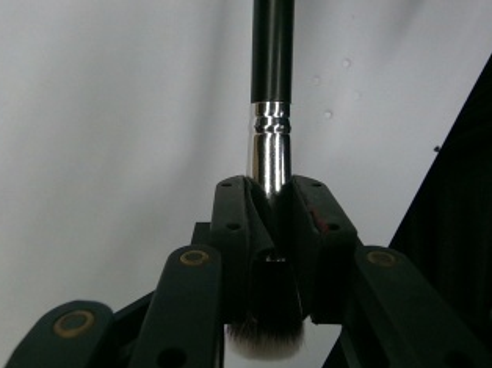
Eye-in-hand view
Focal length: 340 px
Operator: What's the depth to the bristles at (264,337) (centimeters)?
Robot: Measured from the camera, the bristles at (264,337) are 8.5 cm away.
Operator: Give your best guess for how wide the silver ferrule at (268,147) is. Answer in centimeters.
Robot: The real width of the silver ferrule at (268,147) is roughly 1.0 cm.
Operator: How far into the scene is the silver ferrule at (268,147), counting from the camera (centimeters)?
Robot: Judging by eye, the silver ferrule at (268,147) is 8.4 cm from the camera.
Operator: How long is the silver ferrule at (268,147) at its longest point (centimeters)?
Robot: The true length of the silver ferrule at (268,147), not its pixel size, is 2.5 cm.
Operator: How long would a straight line from the silver ferrule at (268,147) to the bristles at (264,337) be (centimeters)?
Robot: Straight-line distance, the silver ferrule at (268,147) to the bristles at (264,337): 4.7 cm.
